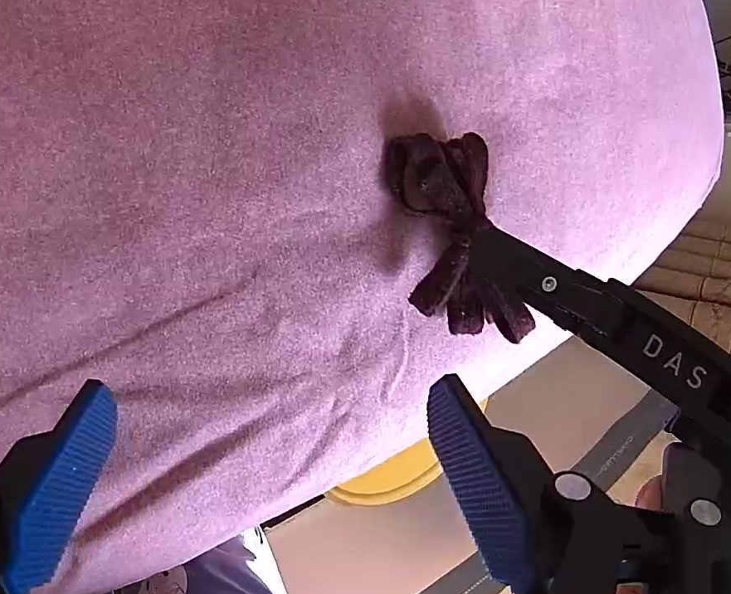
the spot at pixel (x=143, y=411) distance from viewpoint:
0.182 m
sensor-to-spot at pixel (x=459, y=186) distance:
0.215 m
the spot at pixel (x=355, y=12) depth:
0.192 m
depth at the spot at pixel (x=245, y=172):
0.185 m
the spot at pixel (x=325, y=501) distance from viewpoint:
0.866 m
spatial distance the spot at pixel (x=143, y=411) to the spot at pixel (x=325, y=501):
0.756 m
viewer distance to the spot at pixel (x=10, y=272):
0.147 m
